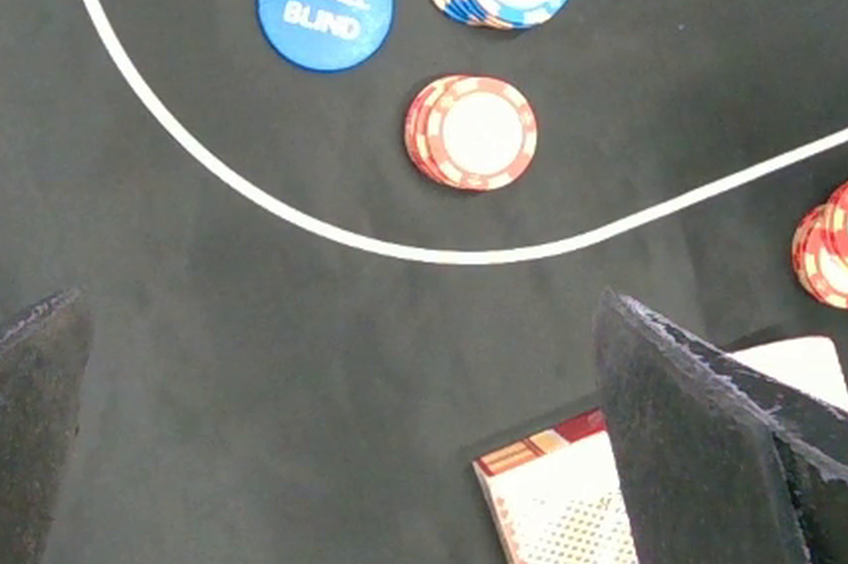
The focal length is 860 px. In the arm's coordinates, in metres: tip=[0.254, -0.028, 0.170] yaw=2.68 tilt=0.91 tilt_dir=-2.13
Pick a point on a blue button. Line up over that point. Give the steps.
Blue button: pixel (322, 4)
Where the gripper would land: (302, 266)
Gap right in the image: about 0.005 m
Gap up in the image: about 0.093 m
Image right, in the arm's axes = (cos(yaw), sin(yaw)) = (cos(2.68), sin(2.68)) = (-0.895, 0.445)
Image up, in the arm's axes = (-sin(yaw), cos(yaw)) = (-0.445, -0.895)
Move = gap right * image right + gap up * image up = 0.005 * (-0.895, 0.445) + 0.093 * (-0.445, -0.895) = (-0.046, -0.081) m
Target = tip + move = (0.254, -0.028) + (-0.046, -0.081) = (0.208, -0.109) m
Length of the move = sqrt((-0.046)^2 + (-0.081)^2) = 0.093 m
Lined up to begin with (within 0.02 m)? 0.093 >= 0.02, so no
